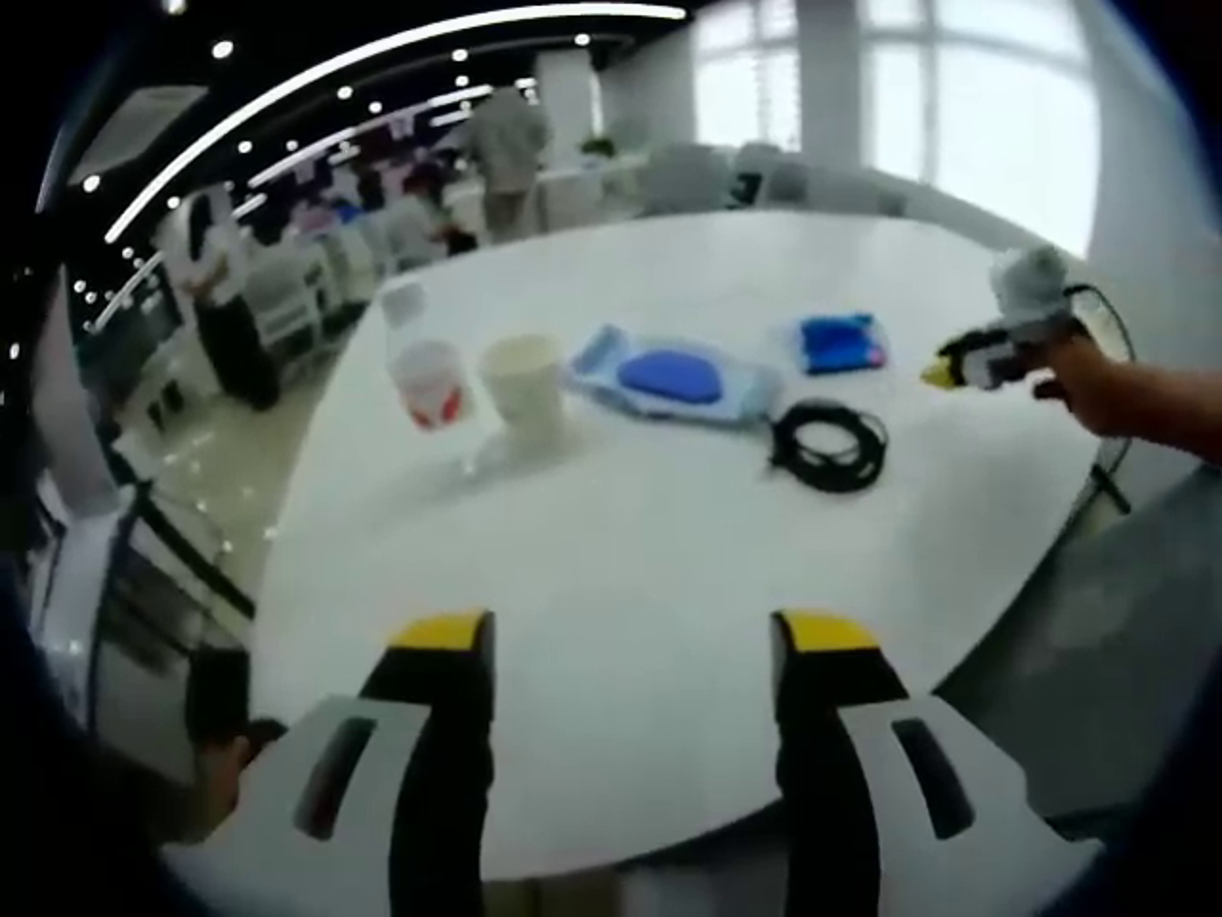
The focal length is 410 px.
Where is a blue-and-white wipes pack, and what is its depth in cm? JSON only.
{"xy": [625, 371], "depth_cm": 41.4}
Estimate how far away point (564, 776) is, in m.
0.17
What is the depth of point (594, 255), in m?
0.78
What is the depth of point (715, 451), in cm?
33.9
